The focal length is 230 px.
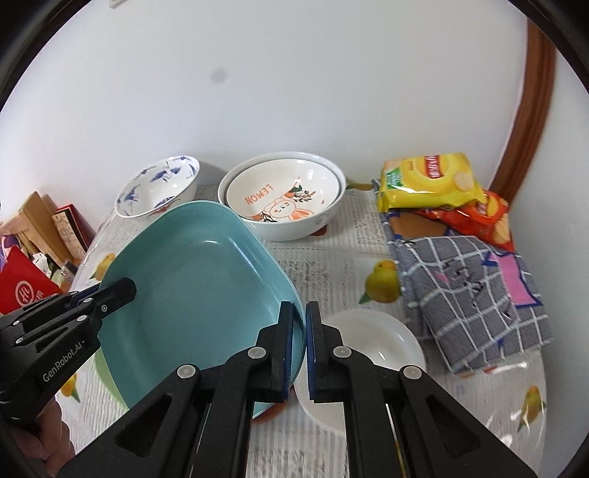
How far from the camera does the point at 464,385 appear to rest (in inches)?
7.40

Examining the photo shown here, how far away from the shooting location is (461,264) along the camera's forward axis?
25.2 cm

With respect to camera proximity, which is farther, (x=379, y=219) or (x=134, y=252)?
(x=379, y=219)

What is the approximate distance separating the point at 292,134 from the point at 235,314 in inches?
13.94

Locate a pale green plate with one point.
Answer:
(107, 371)

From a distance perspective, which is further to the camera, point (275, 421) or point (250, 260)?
point (275, 421)

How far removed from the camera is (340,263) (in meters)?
0.307

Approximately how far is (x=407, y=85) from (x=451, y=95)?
9.8cm

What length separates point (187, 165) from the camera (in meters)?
0.386

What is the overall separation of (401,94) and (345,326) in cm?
39.0

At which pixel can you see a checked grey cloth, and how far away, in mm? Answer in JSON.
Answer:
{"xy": [471, 287], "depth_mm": 241}

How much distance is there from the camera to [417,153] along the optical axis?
1.272 feet

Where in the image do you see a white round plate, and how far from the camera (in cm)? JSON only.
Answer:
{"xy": [379, 342], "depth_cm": 21.0}

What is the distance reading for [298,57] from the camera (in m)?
0.270

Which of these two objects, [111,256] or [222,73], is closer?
[222,73]

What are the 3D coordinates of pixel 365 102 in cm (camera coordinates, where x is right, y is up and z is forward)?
(11.6, 26.2, 32.6)

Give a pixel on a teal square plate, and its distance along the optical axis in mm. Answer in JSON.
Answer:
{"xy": [191, 279], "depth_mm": 147}

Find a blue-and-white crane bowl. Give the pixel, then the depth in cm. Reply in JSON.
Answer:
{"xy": [158, 188], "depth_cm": 40.1}

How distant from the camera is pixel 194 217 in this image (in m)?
0.148

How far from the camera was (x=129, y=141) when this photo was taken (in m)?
0.361

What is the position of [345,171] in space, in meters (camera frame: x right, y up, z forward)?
(0.093, 0.159, 0.432)

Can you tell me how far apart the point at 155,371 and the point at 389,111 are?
18.99 inches
